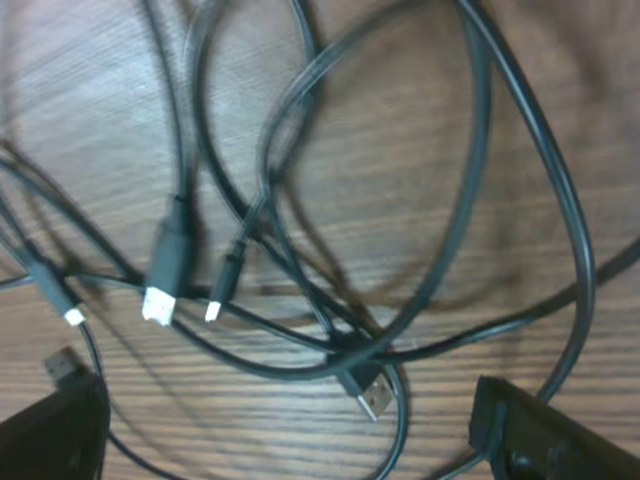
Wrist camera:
Input: Is the distance from the camera to point 368,31 smaller than the distance from the camera to point 26,124?
A: No
B: Yes
Output: B: Yes
Input: Work out whether point 10,112 or point 567,362 is the more distant one.
A: point 10,112
B: point 567,362
Output: A: point 10,112
Input: Not the pixel distance, the real one: how far is point 10,112 from point 26,124?
Output: 0.009 meters
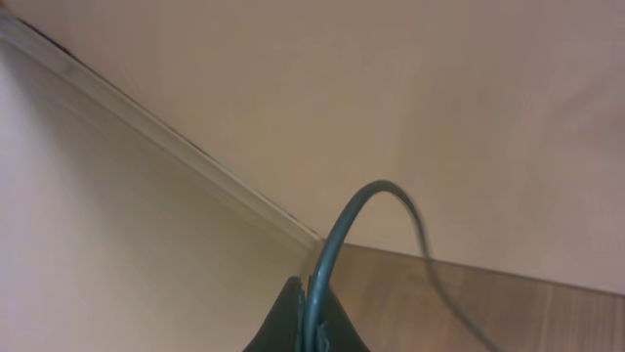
Input: Is the distance from the camera to point 415,164 smaller than the distance from the camera to point 14,252?
A: Yes
B: No
Output: A: Yes
Input: Work out whether point 545,298 or point 194,66 is the more distant one.
A: point 194,66
B: point 545,298
Output: B: point 545,298
Input: Not the pixel distance, the real one: how far is point 14,252 from point 194,66?
A: 0.433 meters
B: 0.282 meters
Output: A: 0.433 meters
